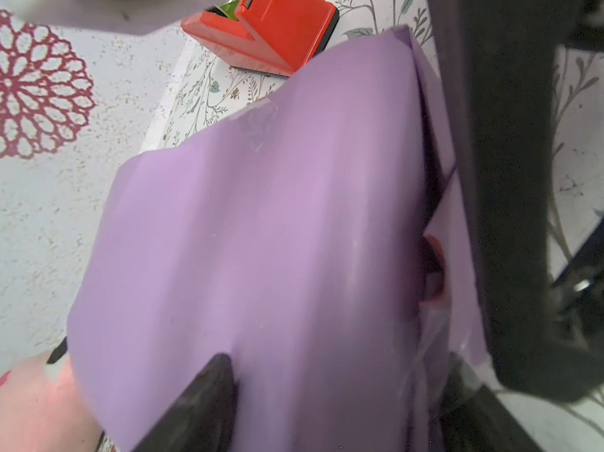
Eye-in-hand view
How far is the red tape dispenser in front of your fingers, counting only the gripper's forward direction in millimetres?
Roughly 200mm.
Left/right offset of the red tape dispenser with respect to the end effector in millimetres?
Left 40mm.
In the wrist-mounted camera's frame, is an up or a down shift needed to point at the red tape dispenser?
Up.
